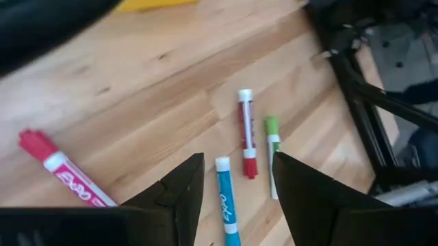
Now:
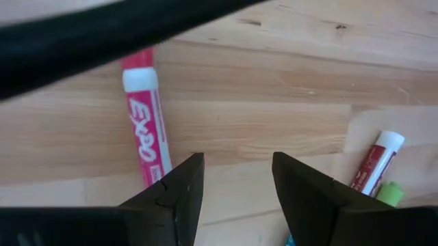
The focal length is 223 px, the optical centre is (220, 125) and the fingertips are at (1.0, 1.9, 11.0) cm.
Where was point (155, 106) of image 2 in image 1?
[72, 169]
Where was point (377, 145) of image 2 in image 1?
[239, 102]
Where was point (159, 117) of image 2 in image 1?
[78, 173]
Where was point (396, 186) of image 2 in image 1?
[273, 117]
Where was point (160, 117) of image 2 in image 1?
[79, 172]
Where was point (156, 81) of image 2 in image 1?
[64, 156]
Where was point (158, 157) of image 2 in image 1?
[92, 194]
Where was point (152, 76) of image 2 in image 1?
[60, 155]
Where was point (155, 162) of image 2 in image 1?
[92, 197]
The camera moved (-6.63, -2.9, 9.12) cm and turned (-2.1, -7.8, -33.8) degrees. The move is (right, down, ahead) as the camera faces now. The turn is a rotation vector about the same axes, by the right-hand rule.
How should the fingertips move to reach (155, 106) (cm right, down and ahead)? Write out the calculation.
In image 1: (72, 169)
Lens distortion: small
Without the rotation = (72, 169) rotated by (2.1, 7.8, 33.8) degrees = (114, 84)
Parallax in x = 114 - 155 = -41 px
Pixels from centre = 114 - 220 = -106 px
Depth = (focal length * move right - pixels from centre * move ahead) / parallax = (223 * (-6.63) - (-106) * 9.12) / (-41) = (-1478.49 - (-966.72)) / (-41) = -511.77 / (-41) = 12.5 cm
Right of the camera = (x - centre x) * depth / focal length = (155 - 220) * 12.5 / 223 = -3.6 cm
Down from the camera = (y - centre y) * depth / focal length = (106 - 125) * 12.5 / 223 = -1.1 cm
From the fingertips = (right, down, depth) - fingertips = (-3.6, -1.1, 12.5) - (1.0, 1.9, 11.0) = (-4.6, -3.0, 1.5) cm
Between the fingers? no
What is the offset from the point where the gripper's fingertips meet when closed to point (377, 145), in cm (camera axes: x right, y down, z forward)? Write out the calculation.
In image 1: (239, 102)
Lens distortion: small
Without the rotation = (239, 102) rotated by (2.1, 7.8, 33.8) degrees = (281, 117)
Parallax in x = 281 - 377 = -96 px
Pixels from centre = 281 - 220 = 61 px
Depth = (focal length * move right - pixels from centre * move ahead) / parallax = (223 * (-6.63) - 61 * 9.12) / (-96) = (-1478.49 - 556.32) / (-96) = -2034.81 / (-96) = 21.2 cm
Right of the camera: about 15.2 cm
Down from the camera: about 2.0 cm
From the fingertips = (right, down, depth) - fingertips = (15.2, 2.0, 21.2) - (1.0, 1.9, 11.0) = (14.2, 0.1, 10.2) cm
Between the fingers? no
